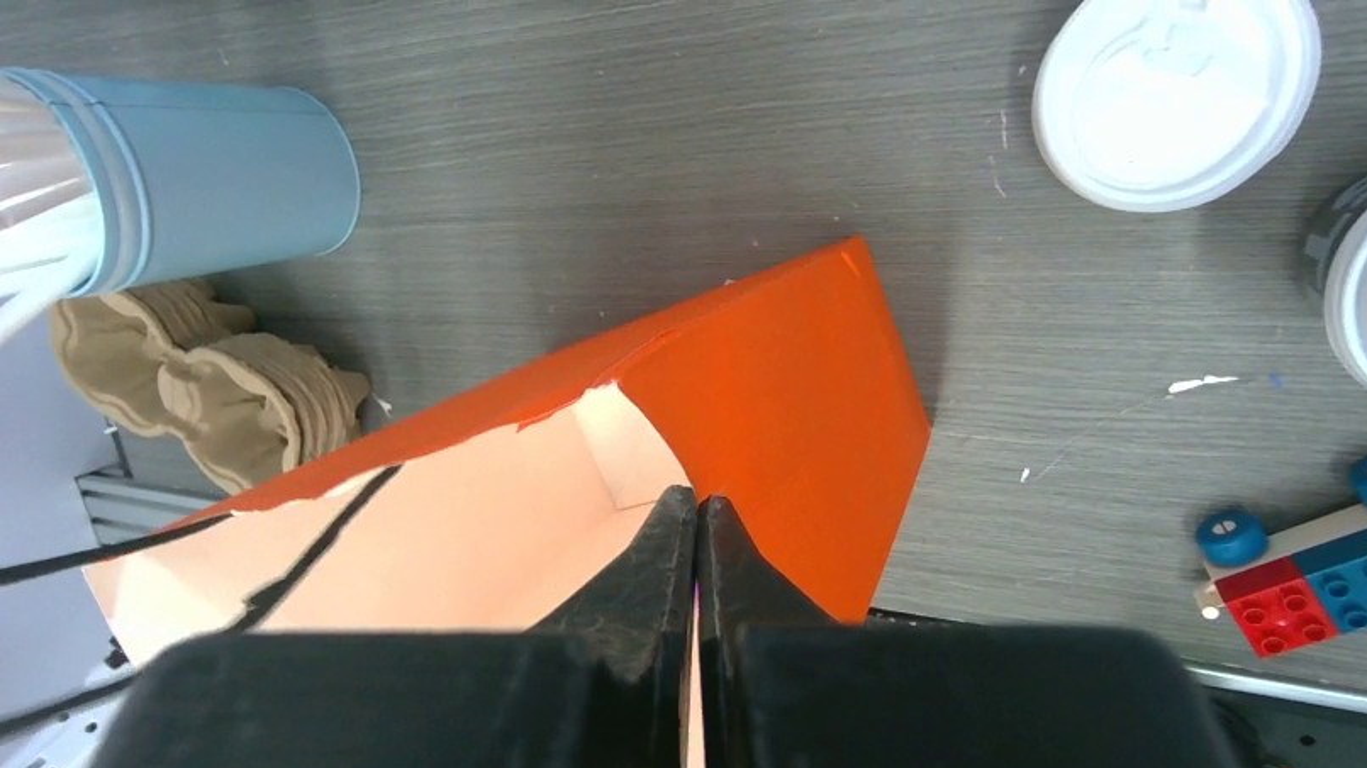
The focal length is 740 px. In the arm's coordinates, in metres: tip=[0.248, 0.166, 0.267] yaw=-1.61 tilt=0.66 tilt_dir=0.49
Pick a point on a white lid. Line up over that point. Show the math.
White lid: at (1176, 77)
Where the gripper would land: (875, 312)
Gap right in the image: about 0.108 m
Gap up in the image: about 0.100 m
Image right, in the arm's axes = (cos(yaw), sin(yaw)) = (cos(-1.61), sin(-1.61)) = (-0.039, -0.999)
Image up, in the arm's axes = (-sin(yaw), cos(yaw)) = (0.999, -0.039)
Move = gap right * image right + gap up * image up = 0.108 * (-0.039, -0.999) + 0.100 * (0.999, -0.039) = (0.096, -0.112) m
Target = tip + move = (0.248, 0.166) + (0.096, -0.112) = (0.344, 0.054) m
Length of the move = sqrt(0.096^2 + (-0.112)^2) = 0.148 m
Lined up before moving (within 0.02 m)? 0.148 >= 0.02, so no
